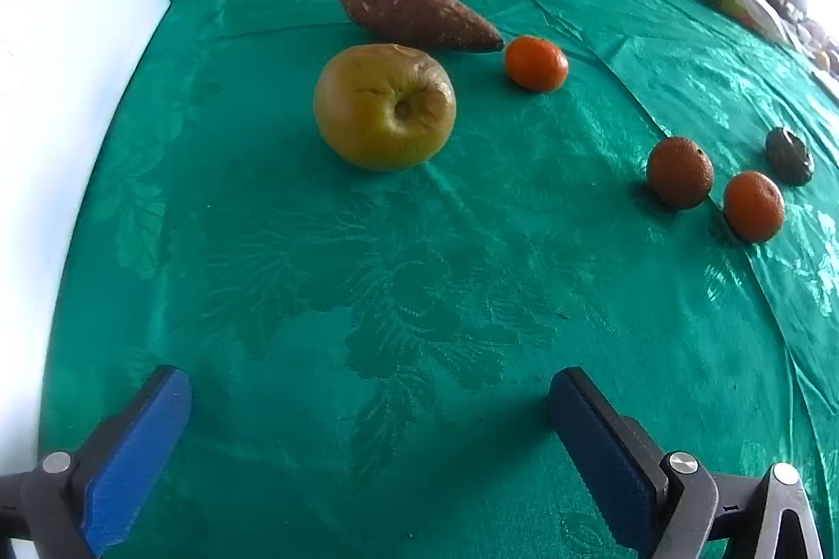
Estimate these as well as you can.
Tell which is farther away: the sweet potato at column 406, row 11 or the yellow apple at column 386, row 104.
sweet potato
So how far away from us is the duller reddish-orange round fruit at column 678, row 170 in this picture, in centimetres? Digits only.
14.0
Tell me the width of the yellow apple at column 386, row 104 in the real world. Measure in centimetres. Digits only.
4.8
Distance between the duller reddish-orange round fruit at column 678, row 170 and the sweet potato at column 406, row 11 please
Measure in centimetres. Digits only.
15.5
